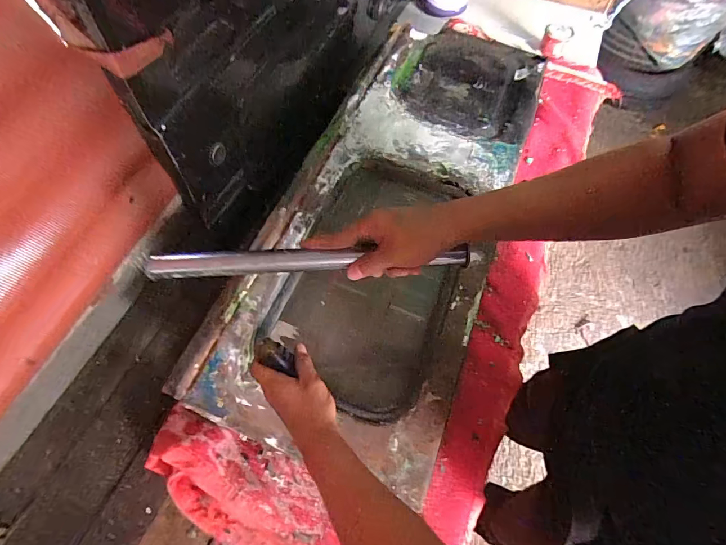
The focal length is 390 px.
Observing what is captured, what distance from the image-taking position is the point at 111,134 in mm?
491

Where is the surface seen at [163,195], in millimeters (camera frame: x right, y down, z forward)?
(-315, -122, 616)

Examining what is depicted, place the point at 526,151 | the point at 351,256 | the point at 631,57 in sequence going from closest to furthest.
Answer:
the point at 351,256 < the point at 526,151 < the point at 631,57

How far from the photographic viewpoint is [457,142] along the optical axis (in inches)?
31.41

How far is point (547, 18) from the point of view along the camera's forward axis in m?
1.149

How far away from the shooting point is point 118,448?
0.598 meters

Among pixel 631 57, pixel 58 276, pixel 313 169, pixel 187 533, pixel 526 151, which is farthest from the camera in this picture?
pixel 631 57

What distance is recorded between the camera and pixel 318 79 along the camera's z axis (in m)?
0.779

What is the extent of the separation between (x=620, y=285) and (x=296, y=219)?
1.334 m

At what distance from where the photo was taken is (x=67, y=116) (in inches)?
18.04

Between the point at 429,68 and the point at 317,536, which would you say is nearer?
the point at 317,536

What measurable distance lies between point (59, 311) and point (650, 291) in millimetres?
1737

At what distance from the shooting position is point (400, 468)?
51.8 cm

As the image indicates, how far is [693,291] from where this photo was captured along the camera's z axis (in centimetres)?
141.0

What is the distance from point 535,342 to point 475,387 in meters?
0.855

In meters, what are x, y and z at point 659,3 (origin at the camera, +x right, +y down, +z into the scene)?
(1.141, -1.035, 1.501)

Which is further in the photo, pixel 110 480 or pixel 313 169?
pixel 313 169

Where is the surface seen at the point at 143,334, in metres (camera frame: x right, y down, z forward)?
(-0.376, 0.107, 0.670)

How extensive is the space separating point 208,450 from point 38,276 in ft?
1.018

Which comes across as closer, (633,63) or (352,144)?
(352,144)

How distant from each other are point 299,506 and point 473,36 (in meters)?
1.069

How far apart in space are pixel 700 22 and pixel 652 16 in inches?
6.85

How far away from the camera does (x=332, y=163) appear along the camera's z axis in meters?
0.752
